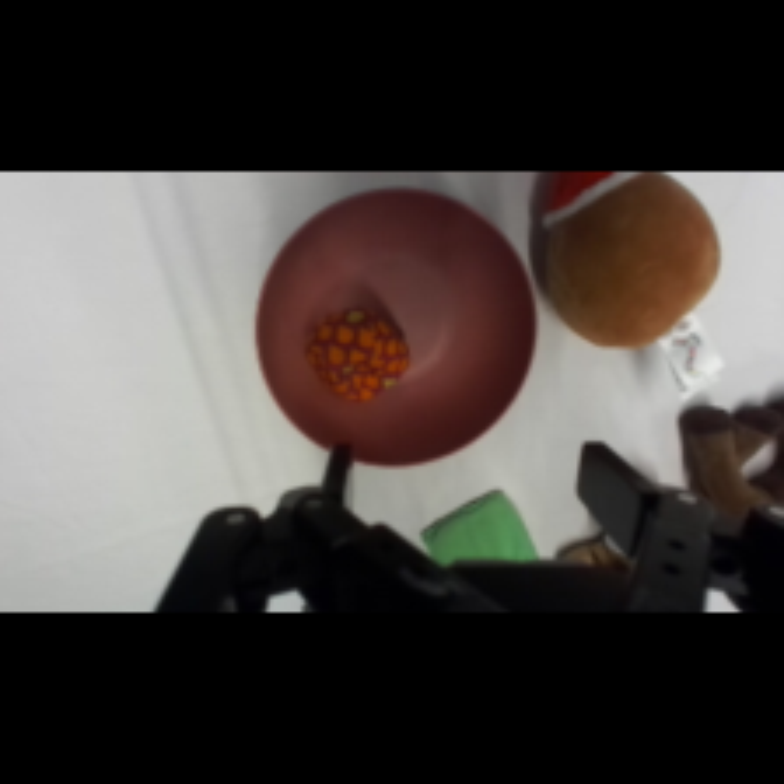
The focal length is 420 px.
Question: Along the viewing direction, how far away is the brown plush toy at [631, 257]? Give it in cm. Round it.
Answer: Around 24 cm.

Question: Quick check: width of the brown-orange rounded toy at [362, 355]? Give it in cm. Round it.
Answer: About 7 cm, judging by the image.

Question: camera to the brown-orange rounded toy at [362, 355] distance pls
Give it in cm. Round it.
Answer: That's 30 cm.

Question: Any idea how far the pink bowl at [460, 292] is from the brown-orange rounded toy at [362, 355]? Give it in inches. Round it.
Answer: Somewhere around 3 in.

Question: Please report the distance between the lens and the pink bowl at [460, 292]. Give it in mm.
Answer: 306 mm or so.

